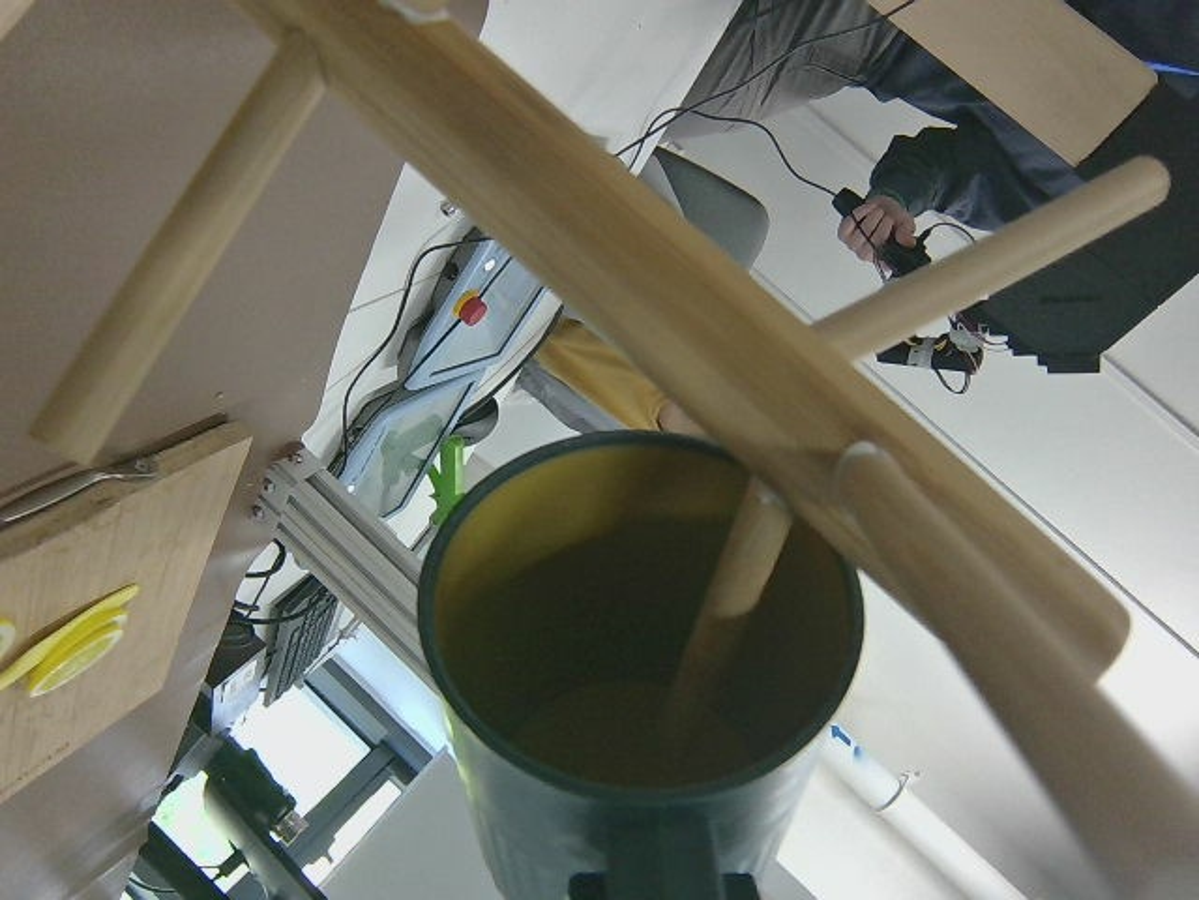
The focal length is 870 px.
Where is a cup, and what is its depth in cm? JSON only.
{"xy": [568, 572], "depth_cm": 19.0}
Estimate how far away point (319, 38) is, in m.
0.15
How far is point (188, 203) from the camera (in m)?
0.14
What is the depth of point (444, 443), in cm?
119.7
